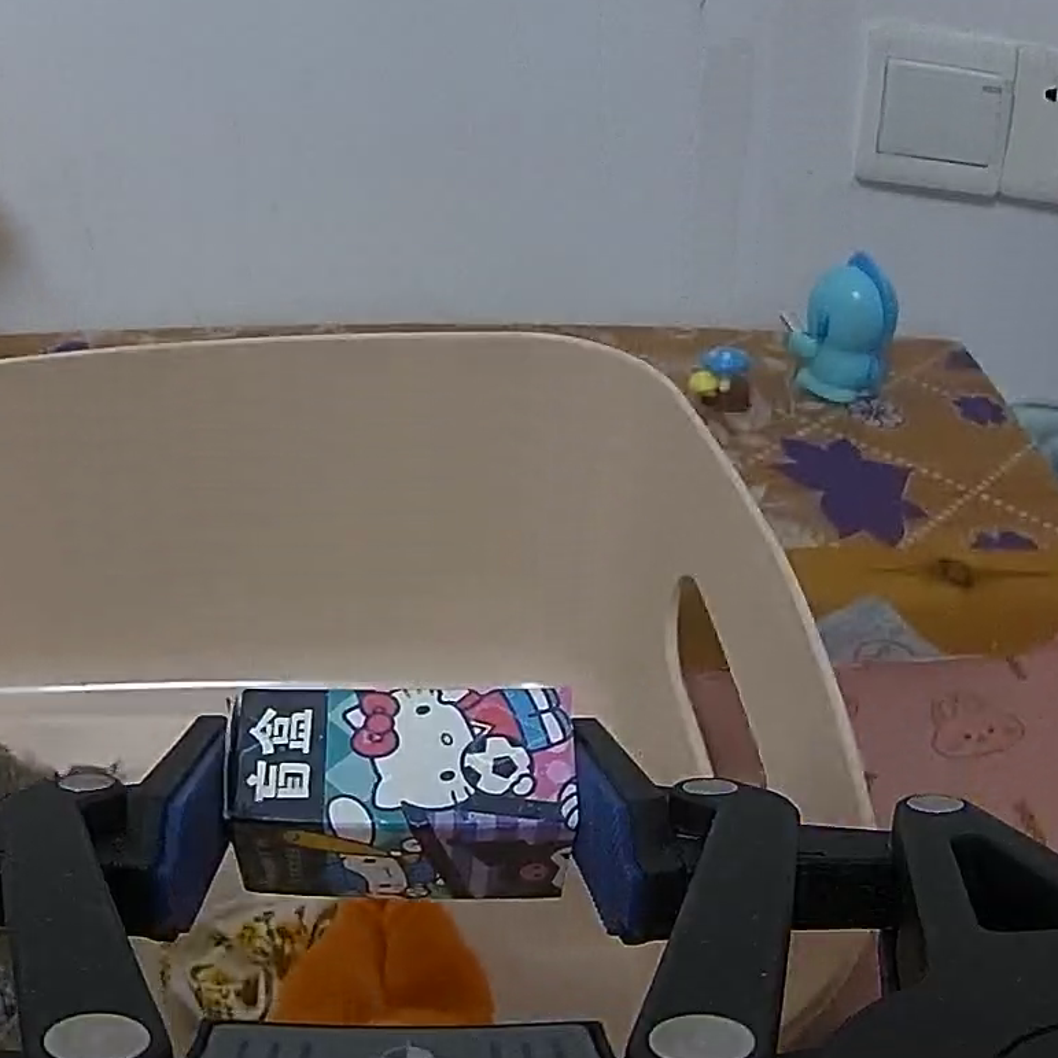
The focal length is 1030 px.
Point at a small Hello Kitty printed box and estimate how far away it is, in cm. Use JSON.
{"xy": [354, 789], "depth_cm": 12.7}
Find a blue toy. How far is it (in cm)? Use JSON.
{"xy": [850, 325], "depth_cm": 44.6}
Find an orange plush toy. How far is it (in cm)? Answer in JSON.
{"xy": [393, 962], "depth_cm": 19.1}
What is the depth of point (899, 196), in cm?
49.3
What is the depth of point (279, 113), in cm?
50.1
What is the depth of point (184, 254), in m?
0.55
